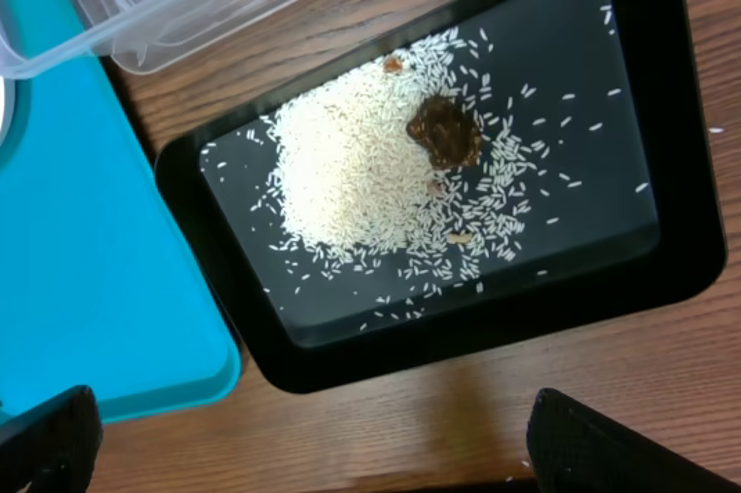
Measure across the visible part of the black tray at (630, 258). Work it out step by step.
Actual size: about 28.3 cm
Edge pixels: (191, 245), (702, 117)
Size in pixels = sqrt((702 - 191)^2 + (245 - 117)^2) = 527 px
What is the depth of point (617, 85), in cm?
23.6
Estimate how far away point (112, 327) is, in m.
0.367
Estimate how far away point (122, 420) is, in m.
0.410
